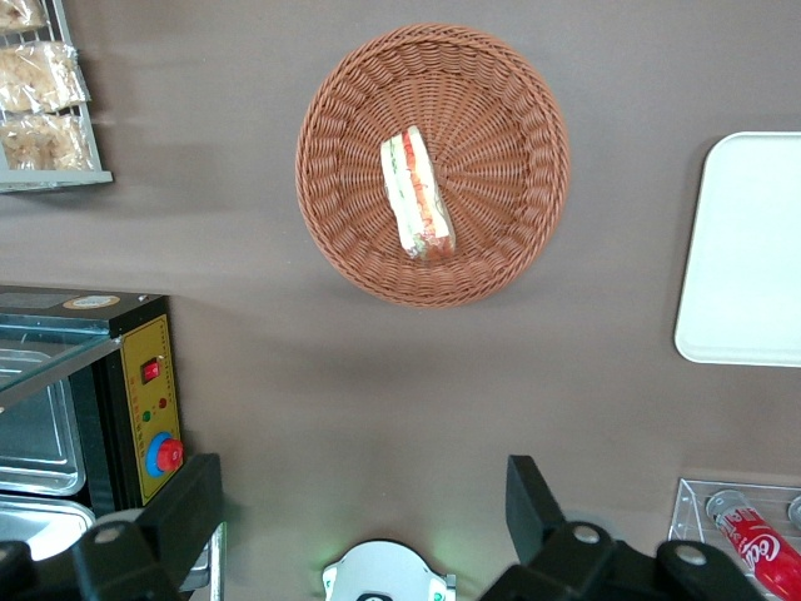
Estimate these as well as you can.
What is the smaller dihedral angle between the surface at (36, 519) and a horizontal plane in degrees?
Roughly 8 deg
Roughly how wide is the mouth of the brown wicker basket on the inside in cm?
Roughly 27.3 centimetres
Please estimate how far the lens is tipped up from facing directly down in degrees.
Roughly 17 deg
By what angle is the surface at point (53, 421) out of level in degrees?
Roughly 4 deg
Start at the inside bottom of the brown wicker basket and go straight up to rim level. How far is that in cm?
Roughly 4.7 centimetres
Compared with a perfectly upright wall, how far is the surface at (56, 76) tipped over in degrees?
Roughly 76 deg
